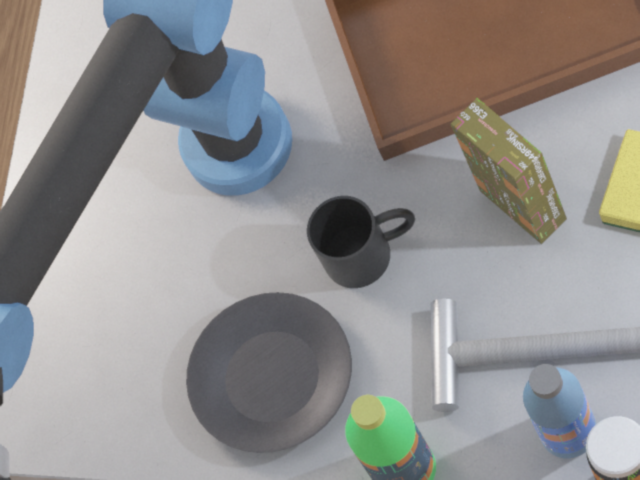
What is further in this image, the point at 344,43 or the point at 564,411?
the point at 344,43

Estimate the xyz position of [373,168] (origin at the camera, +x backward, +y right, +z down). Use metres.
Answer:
(-2.995, 0.055, -0.074)

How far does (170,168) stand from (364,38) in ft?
0.804

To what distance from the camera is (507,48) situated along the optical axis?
301.0 cm

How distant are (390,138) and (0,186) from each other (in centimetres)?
107.6

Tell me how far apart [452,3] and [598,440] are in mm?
569

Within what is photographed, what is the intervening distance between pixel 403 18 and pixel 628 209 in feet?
1.123

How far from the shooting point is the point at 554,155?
9.690 feet

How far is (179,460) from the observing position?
291.7 cm

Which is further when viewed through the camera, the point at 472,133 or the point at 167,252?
the point at 167,252

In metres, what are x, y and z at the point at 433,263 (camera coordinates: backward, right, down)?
(-2.937, 0.115, 0.024)

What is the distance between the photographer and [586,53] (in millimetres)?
2987

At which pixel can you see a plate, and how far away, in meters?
(269,372), 2.927 meters

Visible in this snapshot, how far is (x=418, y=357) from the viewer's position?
9.518 feet

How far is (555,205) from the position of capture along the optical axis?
288.0 centimetres

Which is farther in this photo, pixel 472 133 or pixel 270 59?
pixel 270 59

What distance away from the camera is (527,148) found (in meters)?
2.782

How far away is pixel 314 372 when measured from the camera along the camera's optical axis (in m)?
2.916
